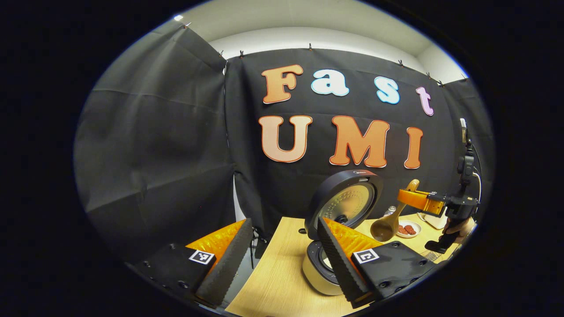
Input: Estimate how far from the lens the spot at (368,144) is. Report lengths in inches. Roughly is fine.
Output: Approximately 28 inches.
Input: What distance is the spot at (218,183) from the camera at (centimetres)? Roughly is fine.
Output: Maybe 79 centimetres.
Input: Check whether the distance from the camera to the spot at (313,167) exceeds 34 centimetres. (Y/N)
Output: Y.
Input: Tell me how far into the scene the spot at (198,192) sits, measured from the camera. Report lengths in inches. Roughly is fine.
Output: The spot at (198,192) sits about 24 inches away.
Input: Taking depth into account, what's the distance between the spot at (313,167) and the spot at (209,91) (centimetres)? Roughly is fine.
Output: They're about 87 centimetres apart.
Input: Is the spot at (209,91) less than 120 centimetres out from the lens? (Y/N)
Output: Y.
